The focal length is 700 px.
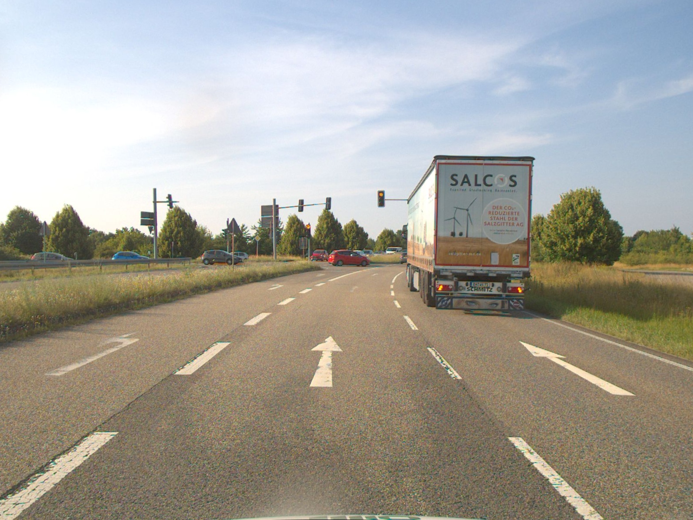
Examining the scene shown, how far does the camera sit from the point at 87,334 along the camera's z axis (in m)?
12.8

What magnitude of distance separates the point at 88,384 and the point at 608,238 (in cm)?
5850

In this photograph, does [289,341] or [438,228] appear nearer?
[289,341]

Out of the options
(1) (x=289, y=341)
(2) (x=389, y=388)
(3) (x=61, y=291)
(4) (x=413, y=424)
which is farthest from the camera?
(3) (x=61, y=291)

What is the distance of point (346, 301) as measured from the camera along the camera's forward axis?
22481 millimetres

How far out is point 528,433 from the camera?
6080 millimetres

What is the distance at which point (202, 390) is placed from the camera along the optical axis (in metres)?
7.82

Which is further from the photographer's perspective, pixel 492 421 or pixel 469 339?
pixel 469 339

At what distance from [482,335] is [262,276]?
25.9 meters

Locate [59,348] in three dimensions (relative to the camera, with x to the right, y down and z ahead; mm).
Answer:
(-4517, 1326, 10905)

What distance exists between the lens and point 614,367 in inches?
401

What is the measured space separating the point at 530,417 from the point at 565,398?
1.24 m

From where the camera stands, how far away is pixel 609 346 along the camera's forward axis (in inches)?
503

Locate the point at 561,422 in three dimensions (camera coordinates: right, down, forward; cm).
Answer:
(199, 144, 656)

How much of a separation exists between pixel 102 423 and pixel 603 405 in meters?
5.07

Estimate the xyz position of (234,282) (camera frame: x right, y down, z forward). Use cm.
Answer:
(-507, 98, 3150)

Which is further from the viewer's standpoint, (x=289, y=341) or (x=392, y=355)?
(x=289, y=341)

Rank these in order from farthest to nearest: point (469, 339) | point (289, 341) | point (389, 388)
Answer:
point (469, 339), point (289, 341), point (389, 388)

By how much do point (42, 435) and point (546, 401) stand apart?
16.6 feet

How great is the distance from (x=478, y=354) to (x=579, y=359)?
59.7 inches

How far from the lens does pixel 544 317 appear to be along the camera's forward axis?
18.5 metres

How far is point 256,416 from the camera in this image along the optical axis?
6496mm

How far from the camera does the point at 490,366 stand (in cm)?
1002
